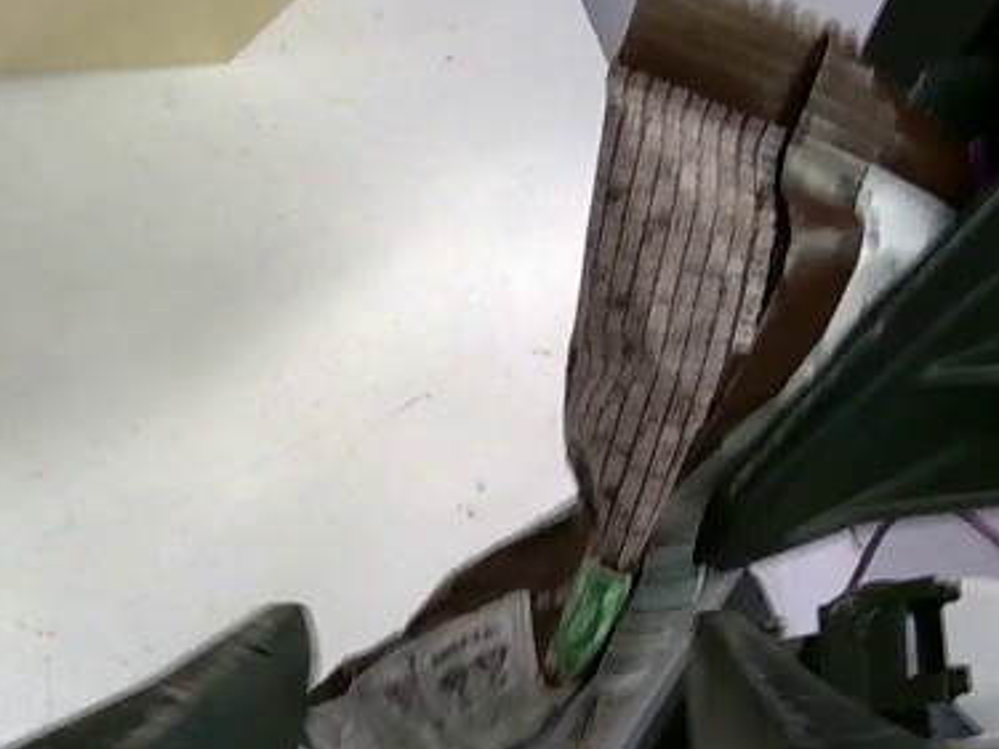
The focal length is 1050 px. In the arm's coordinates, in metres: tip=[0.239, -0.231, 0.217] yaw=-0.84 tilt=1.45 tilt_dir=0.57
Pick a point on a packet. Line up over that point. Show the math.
Packet: at (771, 182)
Where the gripper would land: (496, 631)
Offset right in the picture ≈ -0.023 m (measured in the arm's xy plane; from this camera angle, the point appears right of the landing spot)
Offset up in the picture ≈ 0.033 m
Picture right, in the arm's axes = (cos(yaw), sin(yaw)) = (cos(-0.84), sin(-0.84)) = (0.667, -0.745)
Picture up, in the arm's axes = (-sin(yaw), cos(yaw)) = (0.745, 0.667)
Move = offset right × picture right + offset up × picture up = -0.023 × (0.667, -0.745) + 0.033 × (0.745, 0.667) = (0.009, 0.039) m
Target = tip + move = (0.239, -0.231) + (0.009, 0.039) = (0.248, -0.192) m
Distance to move = √(0.009² + 0.039²) = 0.040 m
Lined up to begin with (within 0.02 m)? 0.040 ≥ 0.02, so no
